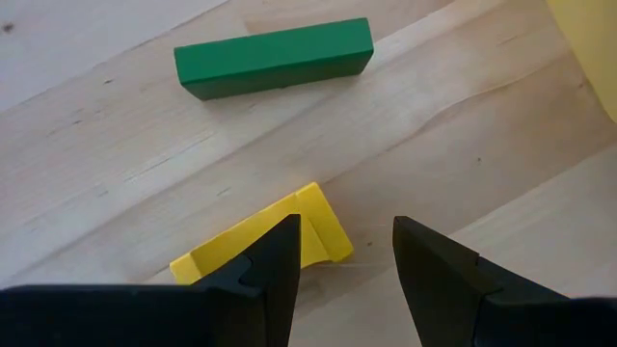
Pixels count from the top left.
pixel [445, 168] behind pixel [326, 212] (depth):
3.1 centimetres
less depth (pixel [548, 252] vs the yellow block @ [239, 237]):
the yellow block @ [239, 237]
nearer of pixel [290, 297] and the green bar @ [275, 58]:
pixel [290, 297]
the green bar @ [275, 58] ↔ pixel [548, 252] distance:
15.2 centimetres
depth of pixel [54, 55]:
13.9 centimetres
